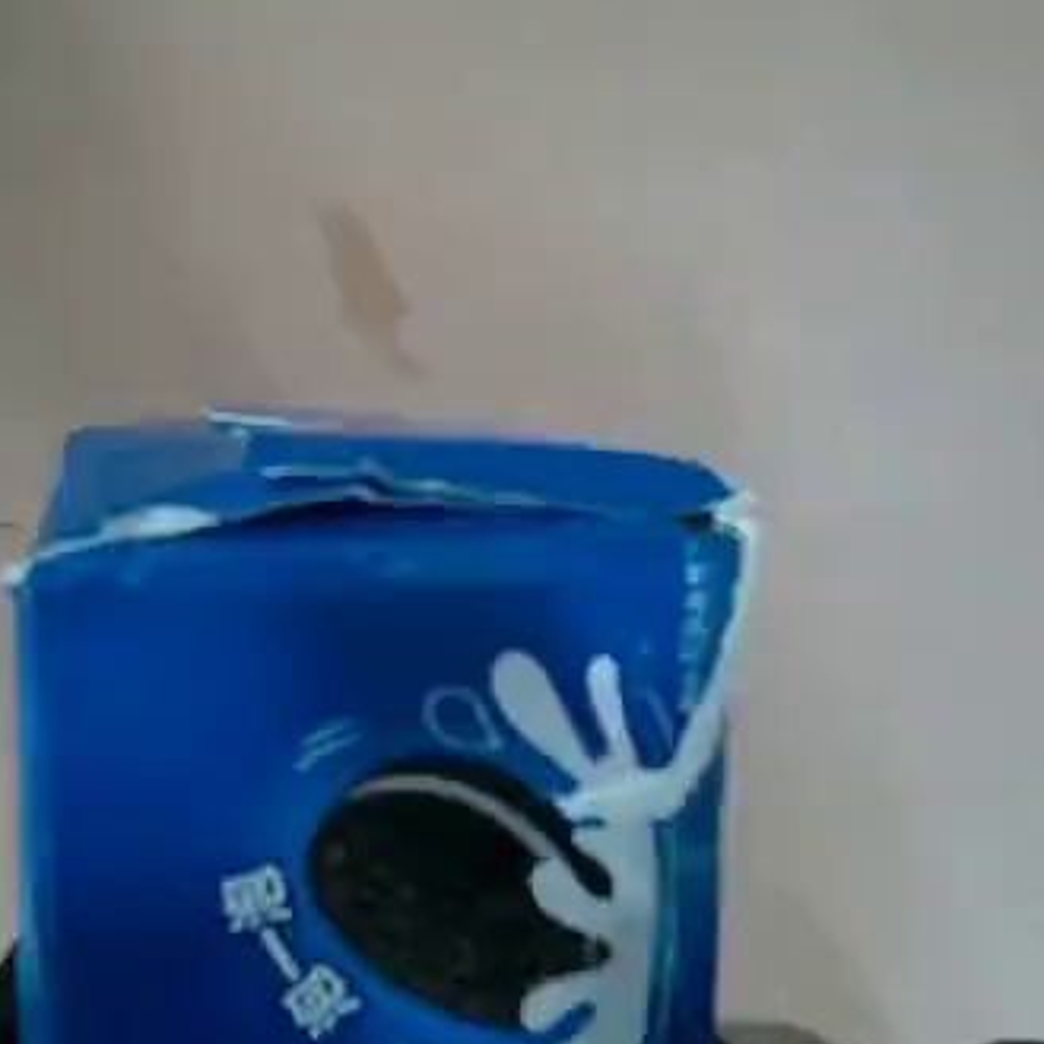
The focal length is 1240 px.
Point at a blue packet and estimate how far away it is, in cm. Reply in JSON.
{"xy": [376, 693], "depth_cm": 8.4}
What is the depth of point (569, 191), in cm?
46.9
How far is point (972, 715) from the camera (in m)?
0.58
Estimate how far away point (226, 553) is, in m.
0.08
